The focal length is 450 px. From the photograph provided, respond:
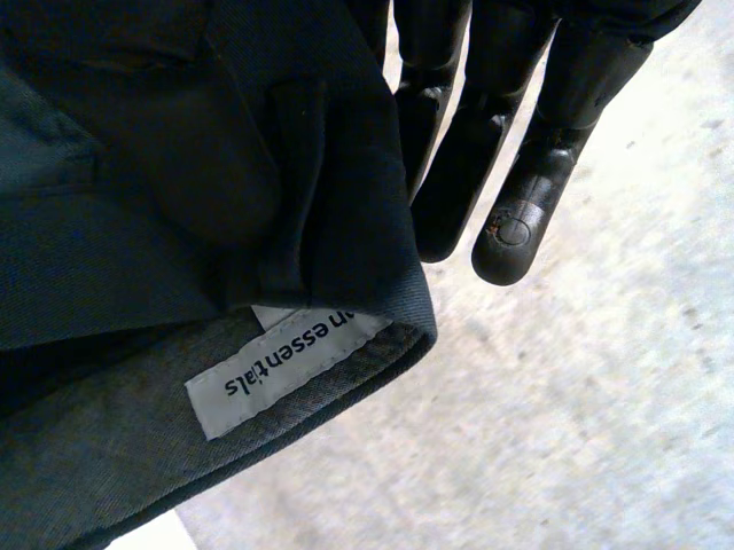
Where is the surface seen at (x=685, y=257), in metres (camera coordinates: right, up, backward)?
(0.509, 0.022, -0.706)

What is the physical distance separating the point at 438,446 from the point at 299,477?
22.4 cm

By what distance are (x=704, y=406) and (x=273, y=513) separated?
678 mm

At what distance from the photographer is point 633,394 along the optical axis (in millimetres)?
682

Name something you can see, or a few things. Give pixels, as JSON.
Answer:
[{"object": "white sewn label", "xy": [281, 368]}]

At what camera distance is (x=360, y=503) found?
0.696 meters

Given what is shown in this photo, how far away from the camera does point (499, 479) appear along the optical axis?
26.83 inches

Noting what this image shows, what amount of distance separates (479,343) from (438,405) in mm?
117

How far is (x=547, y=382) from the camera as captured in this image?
69.6 cm

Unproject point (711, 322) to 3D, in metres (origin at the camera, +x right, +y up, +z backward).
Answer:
(0.536, -0.079, -0.688)

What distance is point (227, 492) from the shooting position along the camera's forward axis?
719 mm

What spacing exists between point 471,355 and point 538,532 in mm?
274

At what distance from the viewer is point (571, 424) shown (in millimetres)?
684

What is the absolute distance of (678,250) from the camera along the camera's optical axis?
709 mm

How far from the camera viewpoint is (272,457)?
72.0 centimetres
